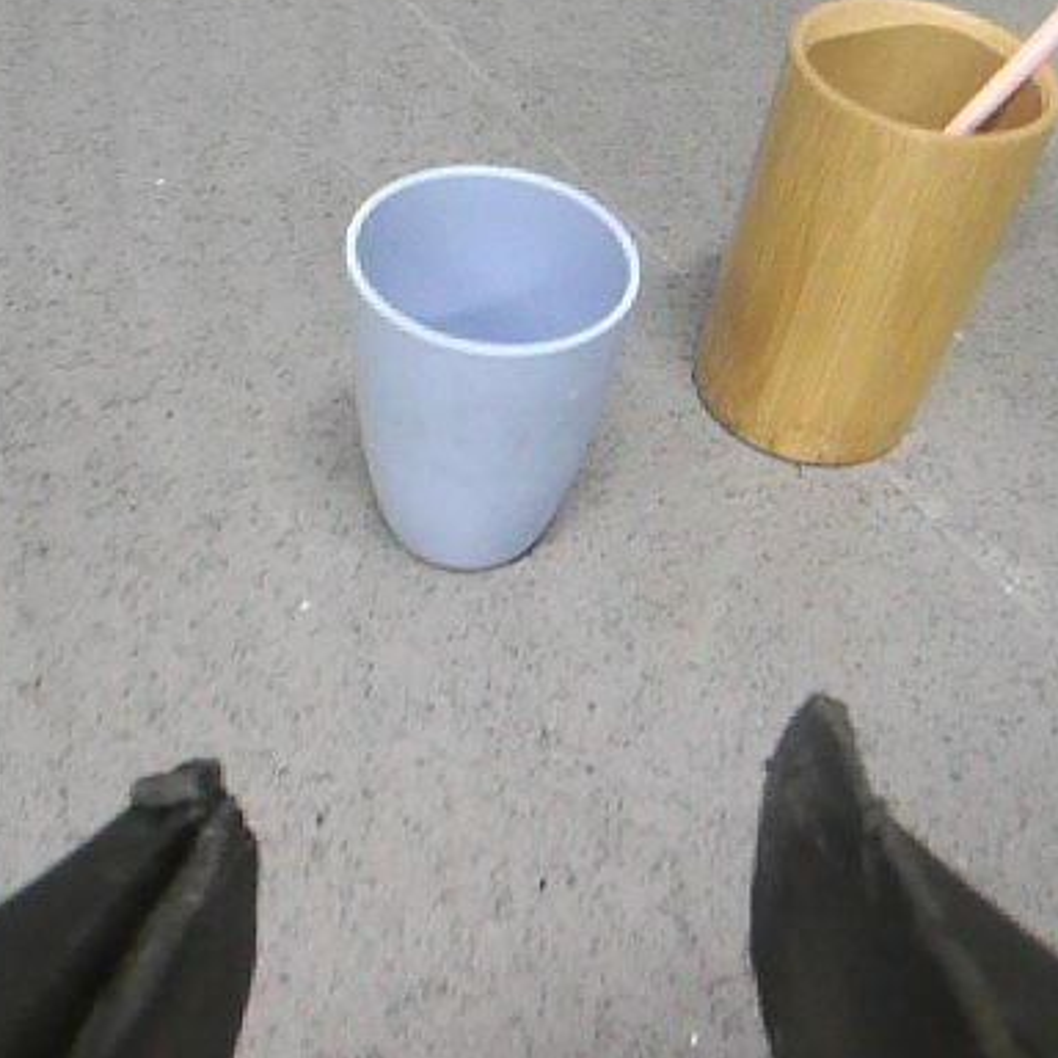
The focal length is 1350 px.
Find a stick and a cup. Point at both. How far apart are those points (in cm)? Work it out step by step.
Stick: at (1037, 42), depth ≈ 40.3 cm
Cup: at (486, 359), depth ≈ 33.6 cm
Offset in the image plane ≈ 19.1 cm
Depth offset = 40.3 − 33.6 = 6.7 cm
Total distance = √(offset in the image plane² + depth offset²) = √(19.1² + 6.7²) = 20.2 cm
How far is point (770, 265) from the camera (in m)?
0.430
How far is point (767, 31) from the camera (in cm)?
66.3
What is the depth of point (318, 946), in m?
0.343
